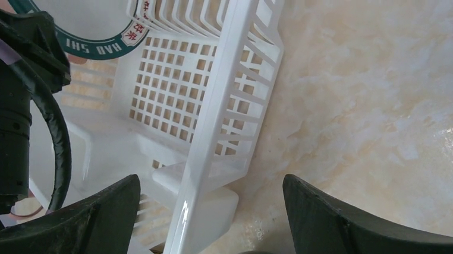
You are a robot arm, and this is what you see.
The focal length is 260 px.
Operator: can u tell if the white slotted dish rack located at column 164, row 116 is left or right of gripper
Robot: left
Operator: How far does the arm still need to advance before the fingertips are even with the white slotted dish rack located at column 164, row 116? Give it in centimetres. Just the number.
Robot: 20.4
